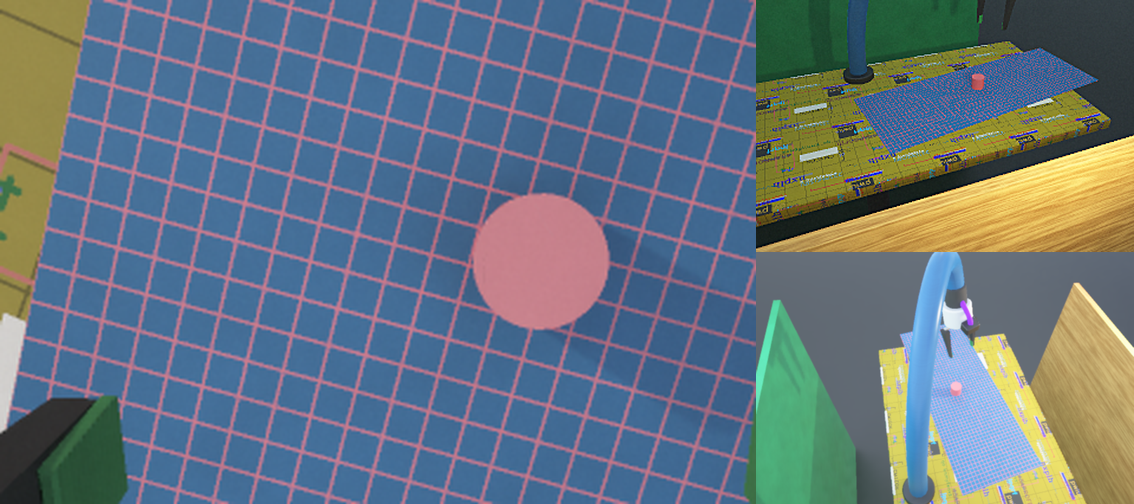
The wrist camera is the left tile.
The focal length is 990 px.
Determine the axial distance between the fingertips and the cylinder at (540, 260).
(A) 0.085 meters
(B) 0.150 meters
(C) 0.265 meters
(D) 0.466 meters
(B)
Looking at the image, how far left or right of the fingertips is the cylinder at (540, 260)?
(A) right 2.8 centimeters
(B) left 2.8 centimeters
(A)
